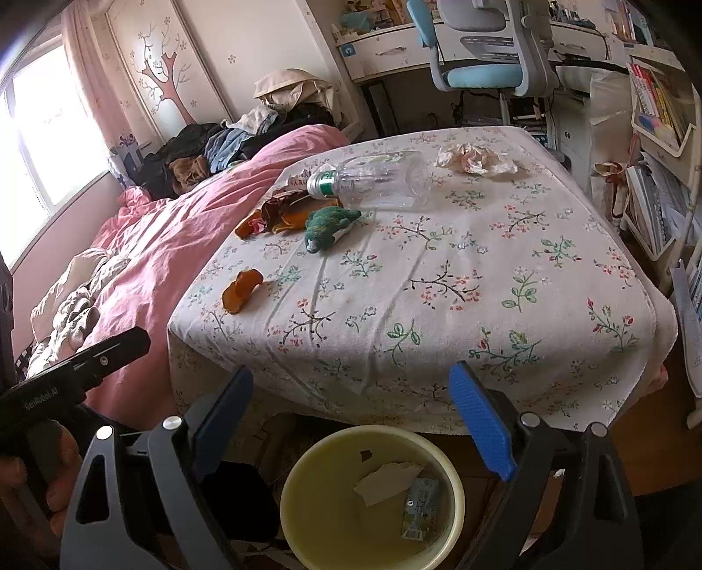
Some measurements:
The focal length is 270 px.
The segment joining the pale yellow bin at pixel (373, 432) and the green plush toy at pixel (329, 223) has a length of 24 cm.
A gripper closing on the green plush toy at pixel (329, 223) needs an opening of about 6 cm.
